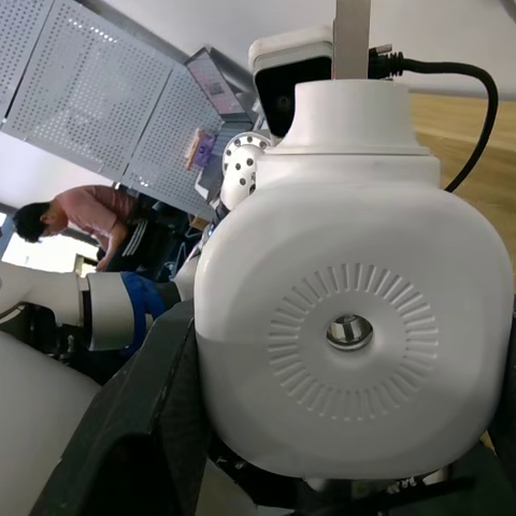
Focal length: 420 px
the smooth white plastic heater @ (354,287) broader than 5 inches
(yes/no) no
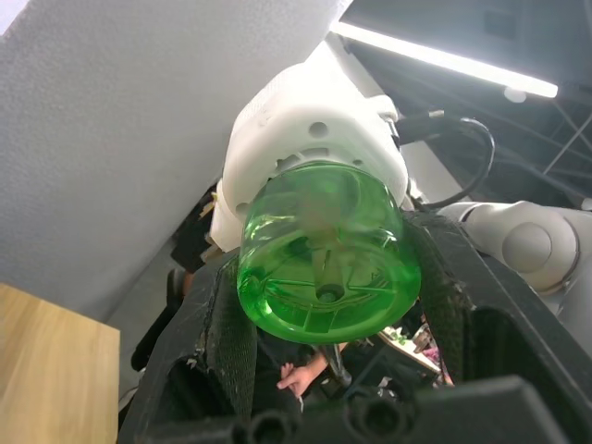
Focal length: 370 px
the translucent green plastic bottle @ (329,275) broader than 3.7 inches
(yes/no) no
